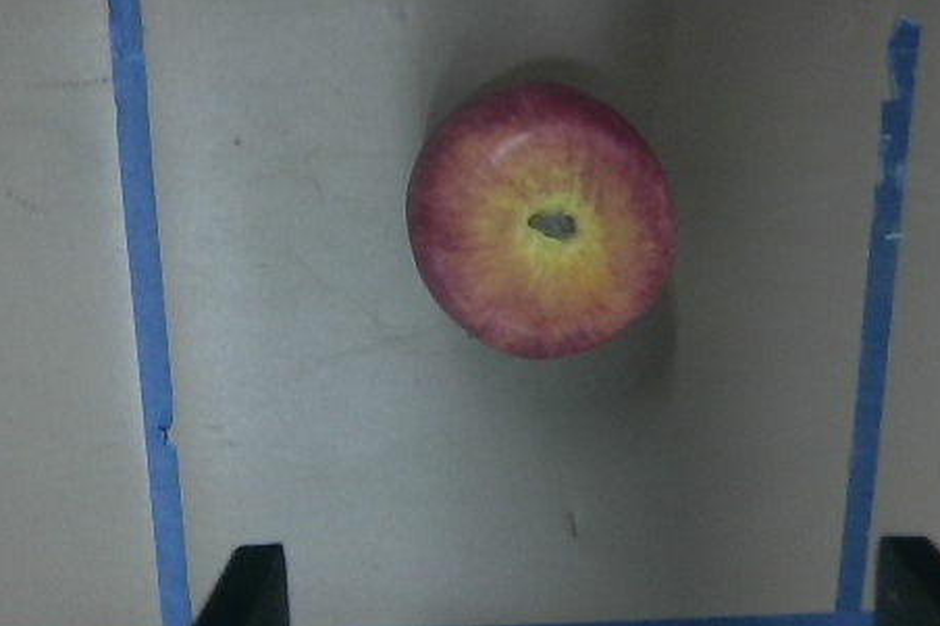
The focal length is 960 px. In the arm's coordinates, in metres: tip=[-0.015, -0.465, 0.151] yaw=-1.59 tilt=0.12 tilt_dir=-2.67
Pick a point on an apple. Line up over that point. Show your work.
Apple: at (539, 196)
Going straight down, the gripper lands at: (528, 353)
Error right in the image: about 0.003 m
Error up in the image: about 0.043 m
Image right, in the arm's axes = (cos(yaw), sin(yaw)) = (cos(-1.59), sin(-1.59)) = (-0.019, -1.000)
Image up, in the arm's axes = (-sin(yaw), cos(yaw)) = (1.000, -0.019)
Move = error right * image right + error up * image up = 0.003 * (-0.019, -1.000) + 0.043 * (1.000, -0.019) = (0.043, -0.004) m
New position = tip + move = (-0.015, -0.465) + (0.043, -0.004) = (0.028, -0.469) m
Distance to move = sqrt(0.043^2 + (-0.004)^2) = 0.043 m
Lined up already (within 0.02 m)? 0.043 >= 0.02, so no
